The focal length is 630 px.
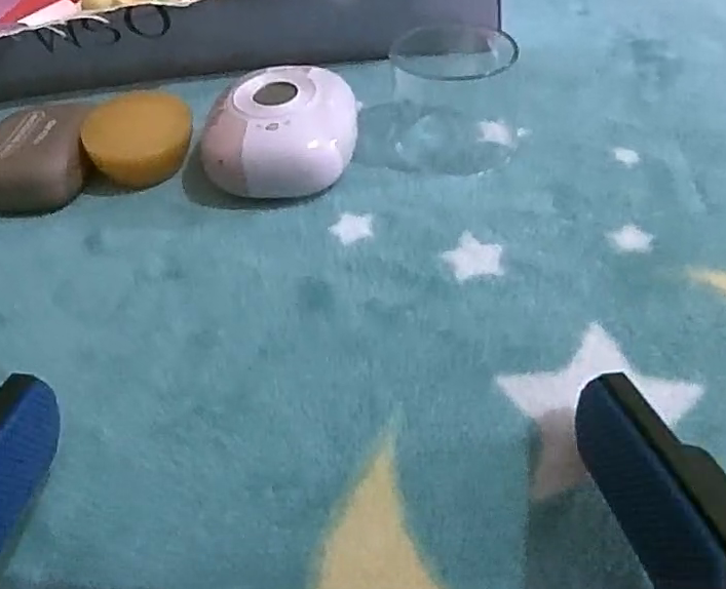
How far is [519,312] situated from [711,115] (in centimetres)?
11.8

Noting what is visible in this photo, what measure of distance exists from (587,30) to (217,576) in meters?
0.247

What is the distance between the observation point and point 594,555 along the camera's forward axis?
0.104 metres

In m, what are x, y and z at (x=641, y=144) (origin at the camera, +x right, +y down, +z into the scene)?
(0.090, -0.045, 0.184)

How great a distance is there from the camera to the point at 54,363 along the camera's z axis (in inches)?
5.71

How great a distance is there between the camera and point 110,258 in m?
0.171

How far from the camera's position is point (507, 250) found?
6.28 inches

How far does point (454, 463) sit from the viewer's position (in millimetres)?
121

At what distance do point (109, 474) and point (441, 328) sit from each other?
0.264 feet

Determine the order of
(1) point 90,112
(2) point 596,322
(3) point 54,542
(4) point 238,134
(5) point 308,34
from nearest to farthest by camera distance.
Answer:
(3) point 54,542 < (2) point 596,322 < (4) point 238,134 < (1) point 90,112 < (5) point 308,34

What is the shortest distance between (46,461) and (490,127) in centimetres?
16.2

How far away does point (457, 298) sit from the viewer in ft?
0.494

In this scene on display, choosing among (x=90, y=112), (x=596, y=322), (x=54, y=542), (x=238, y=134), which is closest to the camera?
(x=54, y=542)

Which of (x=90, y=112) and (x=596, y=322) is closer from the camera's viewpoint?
(x=596, y=322)

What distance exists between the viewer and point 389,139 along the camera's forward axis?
0.652ft

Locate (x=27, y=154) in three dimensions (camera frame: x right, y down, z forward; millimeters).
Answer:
(-110, -43, 182)

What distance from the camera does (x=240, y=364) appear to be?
0.142m

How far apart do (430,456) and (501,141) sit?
0.111 metres

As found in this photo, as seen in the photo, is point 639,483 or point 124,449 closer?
point 639,483

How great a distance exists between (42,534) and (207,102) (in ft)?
0.548

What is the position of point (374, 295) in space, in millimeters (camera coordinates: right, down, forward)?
(3, 0, 153)

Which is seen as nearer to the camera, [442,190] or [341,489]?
[341,489]

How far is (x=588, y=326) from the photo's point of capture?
140mm
